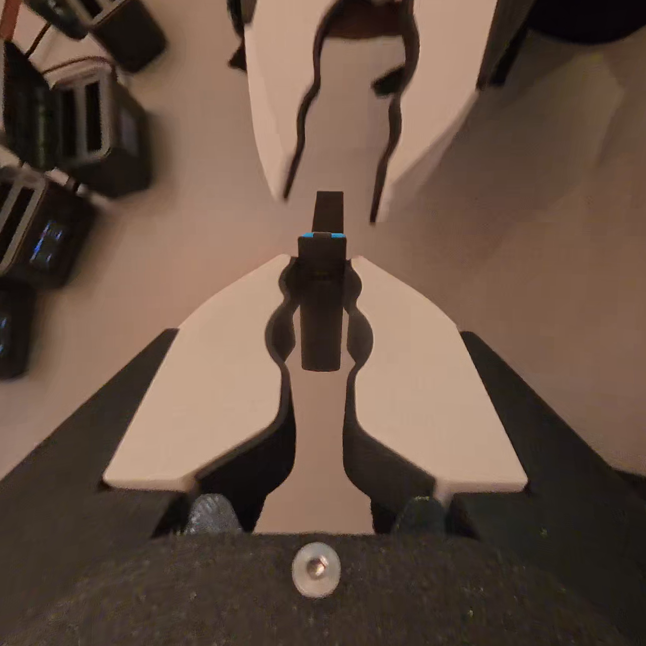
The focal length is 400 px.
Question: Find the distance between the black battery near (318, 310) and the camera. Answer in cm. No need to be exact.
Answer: Approximately 13 cm

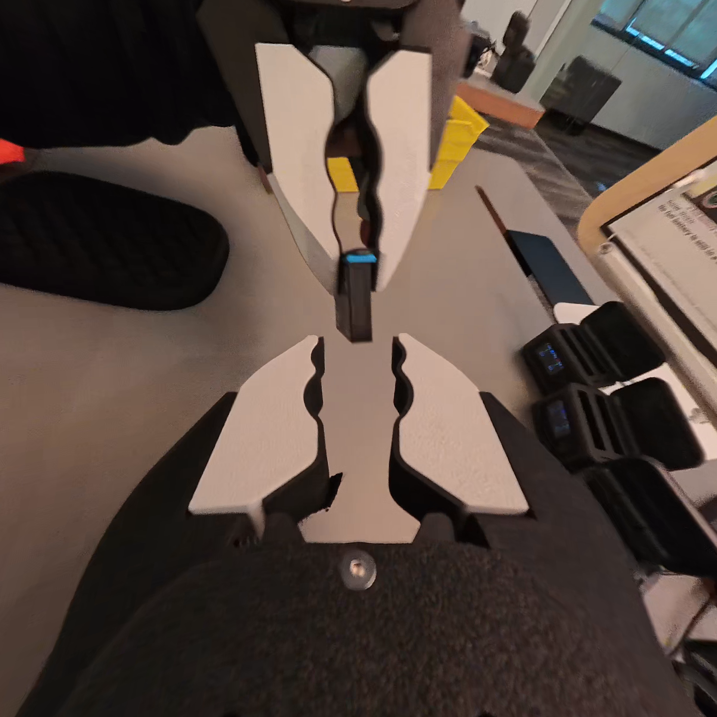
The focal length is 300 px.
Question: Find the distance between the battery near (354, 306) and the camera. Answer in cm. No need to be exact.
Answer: Approximately 13 cm

